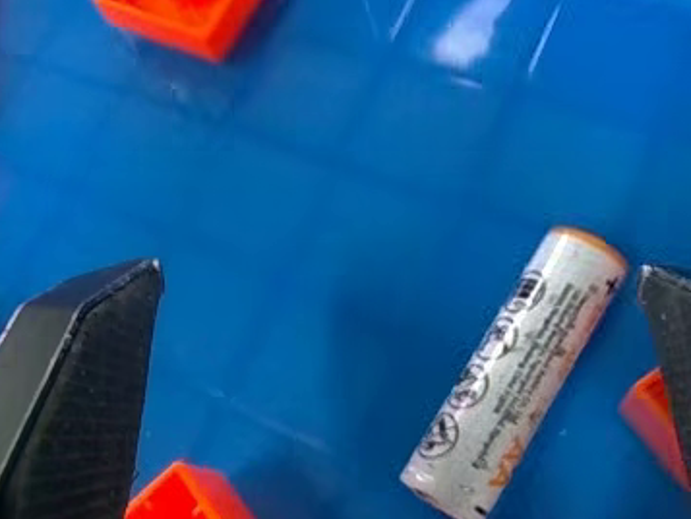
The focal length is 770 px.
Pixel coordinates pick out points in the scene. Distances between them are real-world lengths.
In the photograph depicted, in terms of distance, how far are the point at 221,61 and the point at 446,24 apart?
4.4 centimetres

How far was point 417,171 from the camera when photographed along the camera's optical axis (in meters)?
0.134

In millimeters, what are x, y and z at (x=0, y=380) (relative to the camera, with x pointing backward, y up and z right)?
(-67, -11, -31)

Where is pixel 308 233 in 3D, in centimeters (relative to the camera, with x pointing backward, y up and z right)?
(-13.4, 0.5, -0.7)

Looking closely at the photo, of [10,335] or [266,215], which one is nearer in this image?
[10,335]

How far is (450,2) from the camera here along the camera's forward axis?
143mm

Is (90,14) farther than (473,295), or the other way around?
(90,14)

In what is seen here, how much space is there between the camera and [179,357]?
0.132 metres

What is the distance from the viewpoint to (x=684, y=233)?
121 millimetres

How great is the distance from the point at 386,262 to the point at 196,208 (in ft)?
0.124

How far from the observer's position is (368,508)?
0.119m

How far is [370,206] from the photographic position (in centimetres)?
13.3

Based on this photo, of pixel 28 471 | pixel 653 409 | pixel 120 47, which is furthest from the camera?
pixel 120 47

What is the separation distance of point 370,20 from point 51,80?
0.071 metres

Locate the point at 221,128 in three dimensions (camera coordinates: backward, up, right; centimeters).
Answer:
(-14.6, 2.5, -2.4)

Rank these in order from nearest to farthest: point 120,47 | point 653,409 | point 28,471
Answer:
point 28,471
point 653,409
point 120,47

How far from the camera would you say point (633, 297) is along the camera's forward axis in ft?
0.402

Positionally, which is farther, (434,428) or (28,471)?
(434,428)

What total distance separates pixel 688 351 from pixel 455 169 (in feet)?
0.170

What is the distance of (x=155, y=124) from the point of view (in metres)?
0.150

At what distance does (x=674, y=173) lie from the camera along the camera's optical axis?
12.4cm

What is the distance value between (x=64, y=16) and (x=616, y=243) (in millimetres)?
125

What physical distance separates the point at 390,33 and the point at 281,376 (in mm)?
67
